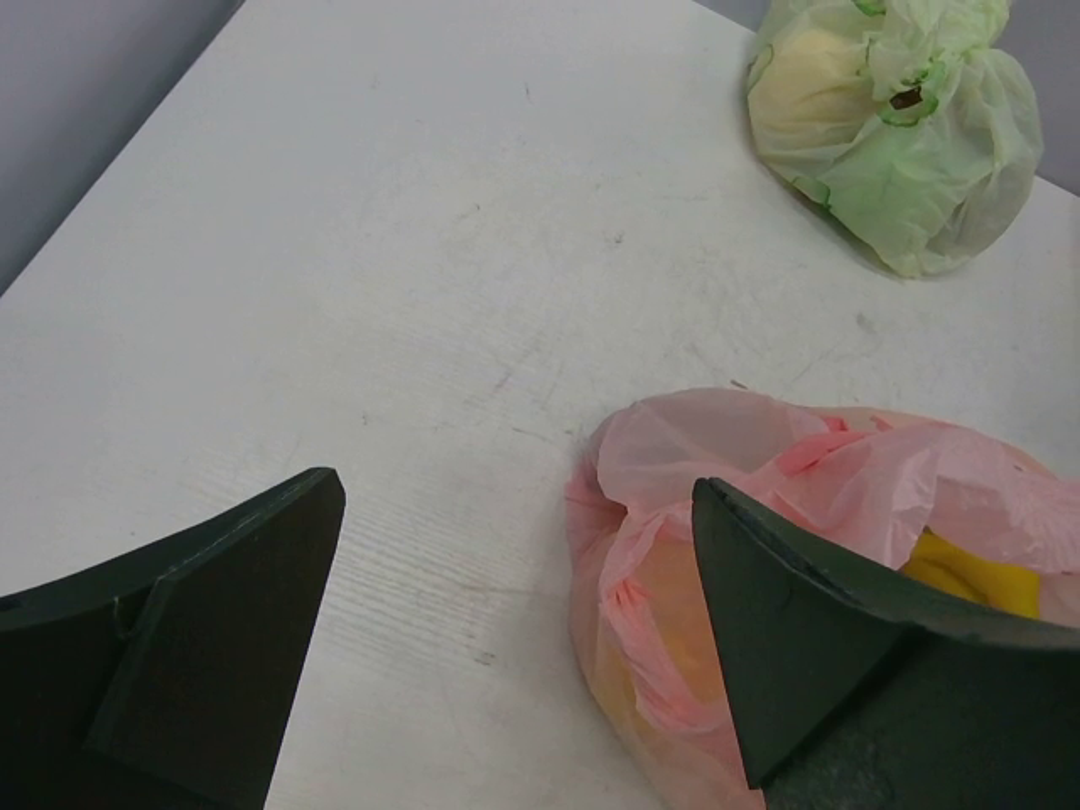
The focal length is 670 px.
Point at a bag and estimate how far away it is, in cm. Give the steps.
Location: (886, 108)
Endpoints: (755, 138), (1042, 138)
Size in pixels = 1042 − 755 = 287 px
True size ≈ 19.9 cm
Depth = focal length × true size ÷ size in pixels = 670 × 19.9 ÷ 287 = 46.5 cm
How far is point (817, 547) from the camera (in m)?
0.10
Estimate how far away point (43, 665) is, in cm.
6.2
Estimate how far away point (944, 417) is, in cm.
46.3
